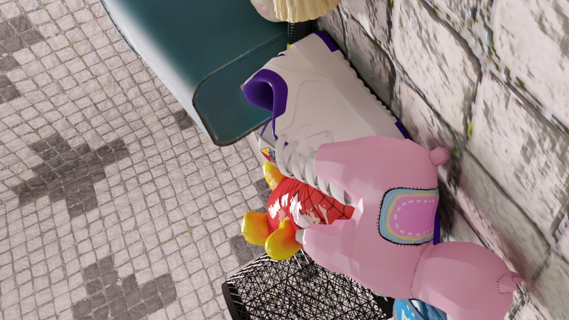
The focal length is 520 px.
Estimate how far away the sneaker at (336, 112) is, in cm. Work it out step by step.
Edges: (250, 77), (353, 204)
Actual size across the view ≈ 14.9 cm
Apparent size = √((353 − 250)² + (204 − 77)²) = 164 px
Distance = focal length × actual size / apparent size = 520 × 14.9 / 164 = 47.2 cm
